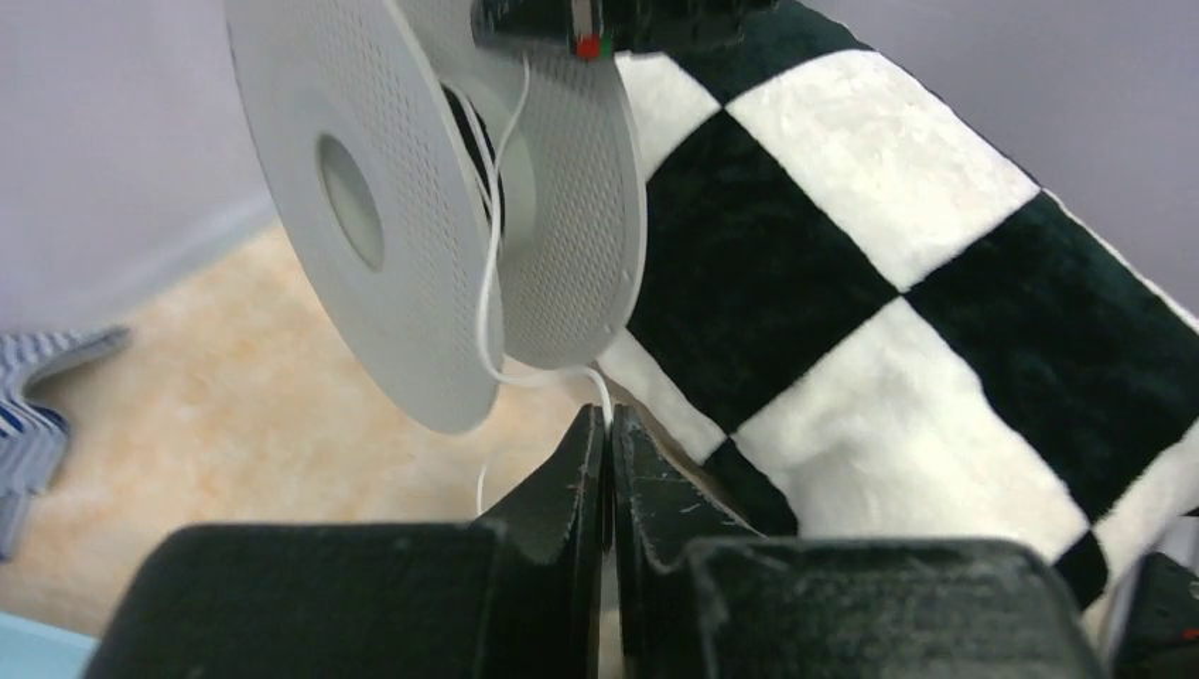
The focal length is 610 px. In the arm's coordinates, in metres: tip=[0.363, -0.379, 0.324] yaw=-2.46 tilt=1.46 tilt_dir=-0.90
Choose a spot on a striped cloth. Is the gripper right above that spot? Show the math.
Striped cloth: pixel (38, 453)
Where the gripper would land: (562, 626)
Error right in the picture ≈ -0.344 m
Error up in the picture ≈ 0.091 m
Picture right, in the arm's axes = (cos(yaw), sin(yaw)) = (cos(-2.46), sin(-2.46)) = (-0.777, -0.630)
Picture up, in the arm's axes = (-sin(yaw), cos(yaw)) = (0.630, -0.777)
Move = error right × picture right + error up × picture up = -0.344 × (-0.777, -0.630) + 0.091 × (0.630, -0.777) = (0.325, 0.146) m
Goal = tip + move = (0.363, -0.379) + (0.325, 0.146) = (0.688, -0.233) m
Distance to move = √(0.325² + 0.146²) = 0.356 m
Lined up (within 0.02 m)? 0.356 ≥ 0.02, so no
